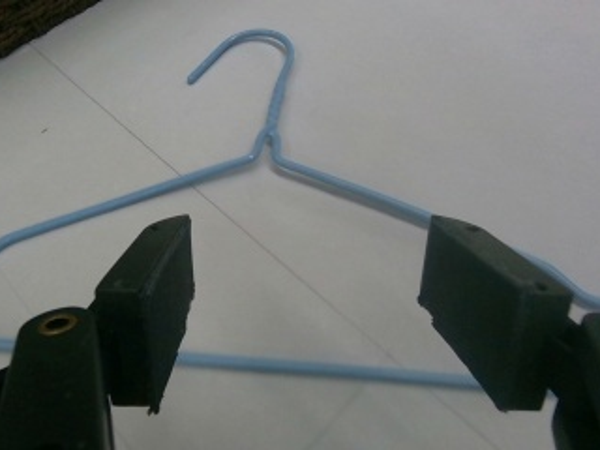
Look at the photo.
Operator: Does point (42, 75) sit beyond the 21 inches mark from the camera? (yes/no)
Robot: no
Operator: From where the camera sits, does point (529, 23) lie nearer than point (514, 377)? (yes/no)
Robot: no
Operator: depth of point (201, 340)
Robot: about 6.5 inches
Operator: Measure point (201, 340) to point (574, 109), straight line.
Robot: about 8.7 inches
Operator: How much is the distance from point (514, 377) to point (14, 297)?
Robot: about 7.6 inches
